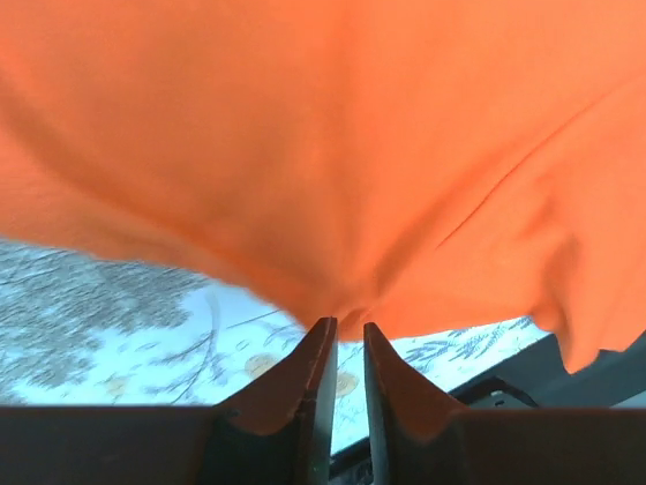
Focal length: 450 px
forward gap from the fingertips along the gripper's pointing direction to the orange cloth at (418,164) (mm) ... 41
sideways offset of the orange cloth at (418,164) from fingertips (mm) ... right by 23
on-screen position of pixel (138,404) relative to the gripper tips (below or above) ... below
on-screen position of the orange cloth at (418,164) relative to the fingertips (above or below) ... above
